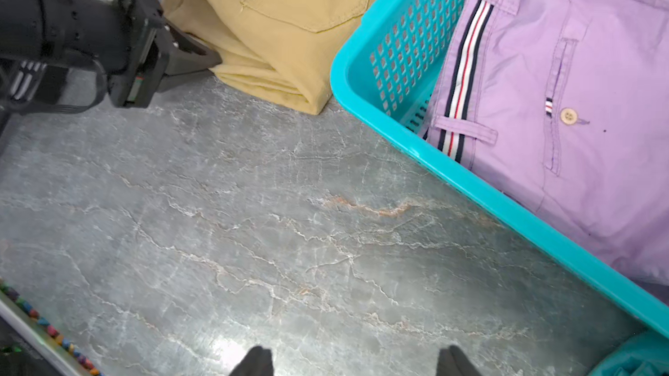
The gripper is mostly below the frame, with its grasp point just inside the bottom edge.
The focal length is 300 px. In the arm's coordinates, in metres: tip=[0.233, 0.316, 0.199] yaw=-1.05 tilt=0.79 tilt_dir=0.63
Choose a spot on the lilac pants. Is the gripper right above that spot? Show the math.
Lilac pants: pixel (642, 95)
Spot straight below the gripper: (377, 327)
Error right in the picture: about 0.220 m
Error up in the picture: about 0.171 m
Picture right, in the arm's axes = (cos(yaw), sin(yaw)) = (cos(-1.05), sin(-1.05)) = (0.498, -0.867)
Picture up, in the arm's axes = (-sin(yaw), cos(yaw)) = (0.867, 0.498)
Move = error right * picture right + error up * picture up = 0.220 * (0.498, -0.867) + 0.171 * (0.867, 0.498) = (0.258, -0.106) m
New position = tip + move = (0.233, 0.316) + (0.258, -0.106) = (0.491, 0.210) m
Distance to move = sqrt(0.258^2 + (-0.106)^2) = 0.279 m
Lined up (within 0.02 m)? 0.279 >= 0.02, so no
